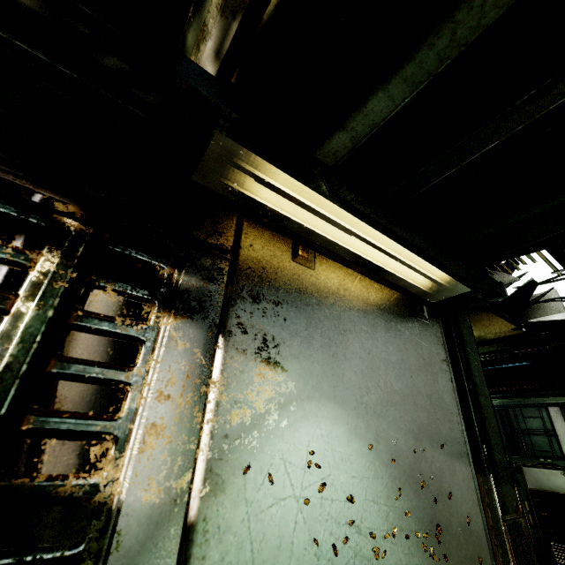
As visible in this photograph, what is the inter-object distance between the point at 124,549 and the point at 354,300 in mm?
1236

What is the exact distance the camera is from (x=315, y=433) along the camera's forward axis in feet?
3.47

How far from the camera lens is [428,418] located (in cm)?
149

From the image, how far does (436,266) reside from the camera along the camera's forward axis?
1.48 meters

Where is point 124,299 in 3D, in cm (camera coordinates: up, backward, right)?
(-5, -84, -47)

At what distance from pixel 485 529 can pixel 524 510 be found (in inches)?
454

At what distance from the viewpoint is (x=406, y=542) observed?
1116 millimetres

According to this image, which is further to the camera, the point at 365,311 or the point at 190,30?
the point at 365,311

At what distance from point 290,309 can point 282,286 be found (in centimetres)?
11

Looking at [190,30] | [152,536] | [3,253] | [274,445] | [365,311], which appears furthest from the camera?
[365,311]

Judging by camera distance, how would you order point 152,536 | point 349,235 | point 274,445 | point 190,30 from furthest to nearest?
1. point 349,235
2. point 190,30
3. point 274,445
4. point 152,536

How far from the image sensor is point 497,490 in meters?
1.62

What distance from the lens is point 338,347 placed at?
1294 mm

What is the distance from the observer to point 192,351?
87 centimetres

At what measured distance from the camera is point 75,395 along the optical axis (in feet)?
2.30

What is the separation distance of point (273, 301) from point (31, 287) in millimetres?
755

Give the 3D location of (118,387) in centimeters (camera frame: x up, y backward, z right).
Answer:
(-28, -76, -44)

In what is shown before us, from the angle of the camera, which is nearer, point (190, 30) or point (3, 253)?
point (3, 253)

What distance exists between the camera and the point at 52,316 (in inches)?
28.7

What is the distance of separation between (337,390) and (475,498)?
1058mm

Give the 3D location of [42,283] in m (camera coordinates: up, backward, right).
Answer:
(0.00, -0.74, -0.63)

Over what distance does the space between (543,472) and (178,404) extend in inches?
506

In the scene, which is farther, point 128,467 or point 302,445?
point 302,445
